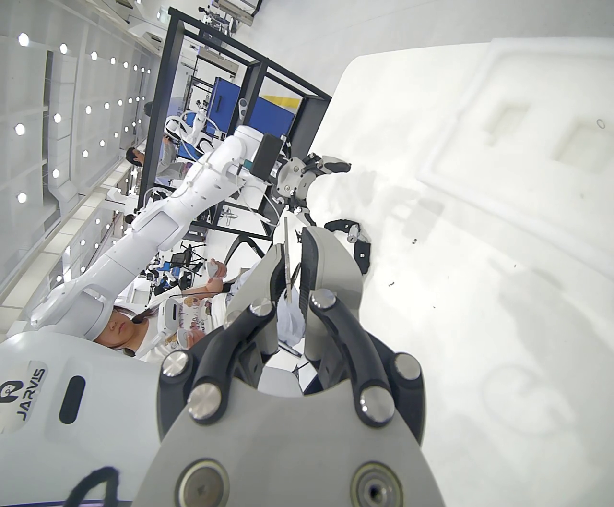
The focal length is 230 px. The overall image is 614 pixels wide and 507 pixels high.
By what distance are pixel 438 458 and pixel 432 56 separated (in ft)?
2.092

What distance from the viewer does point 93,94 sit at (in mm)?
4171

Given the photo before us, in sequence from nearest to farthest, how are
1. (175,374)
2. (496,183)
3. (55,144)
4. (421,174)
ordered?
(175,374) → (496,183) → (421,174) → (55,144)

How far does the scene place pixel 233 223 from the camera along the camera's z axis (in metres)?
3.393

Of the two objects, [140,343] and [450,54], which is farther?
[140,343]

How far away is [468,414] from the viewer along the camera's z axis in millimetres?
267

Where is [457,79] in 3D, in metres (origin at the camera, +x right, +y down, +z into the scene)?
(0.250, -0.268, 0.342)

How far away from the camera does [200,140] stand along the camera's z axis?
227.6 centimetres

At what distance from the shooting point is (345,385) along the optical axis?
0.063m

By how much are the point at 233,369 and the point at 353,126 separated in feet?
1.992

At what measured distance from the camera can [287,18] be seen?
2.993 meters

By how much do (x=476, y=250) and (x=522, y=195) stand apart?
8.6 centimetres

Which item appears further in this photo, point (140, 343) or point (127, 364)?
point (140, 343)

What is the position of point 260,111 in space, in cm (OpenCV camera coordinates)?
(-34.5, -110.8, 185.0)

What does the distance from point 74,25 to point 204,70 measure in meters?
2.199

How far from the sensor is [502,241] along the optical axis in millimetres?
270

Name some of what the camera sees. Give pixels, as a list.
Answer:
- thin metal key (286, 255)

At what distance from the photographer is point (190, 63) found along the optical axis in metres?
4.182
